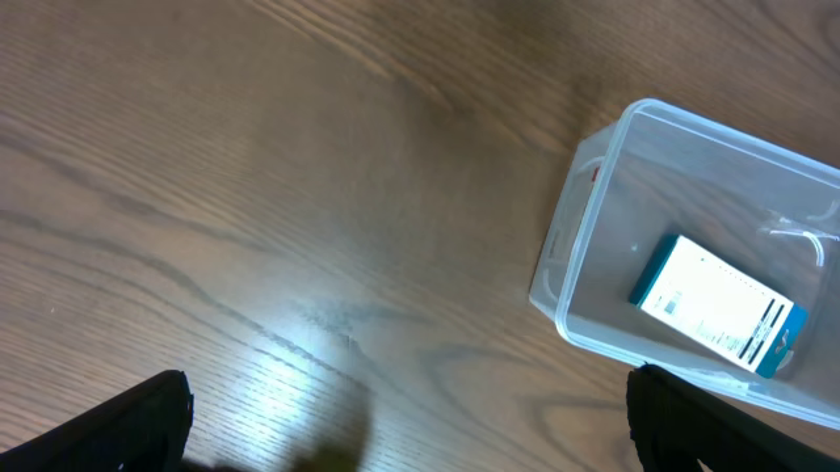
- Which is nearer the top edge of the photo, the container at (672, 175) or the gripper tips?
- The container at (672, 175) is closer to the top edge than the gripper tips.
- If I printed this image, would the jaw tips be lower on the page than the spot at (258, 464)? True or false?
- False.
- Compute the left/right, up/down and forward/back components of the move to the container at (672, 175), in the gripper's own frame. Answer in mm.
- The TCP reaches the container at (672, 175) after a tool-frame translation of 239 millimeters to the right, 52 millimeters down and 322 millimeters forward.
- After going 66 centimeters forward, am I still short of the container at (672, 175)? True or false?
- False
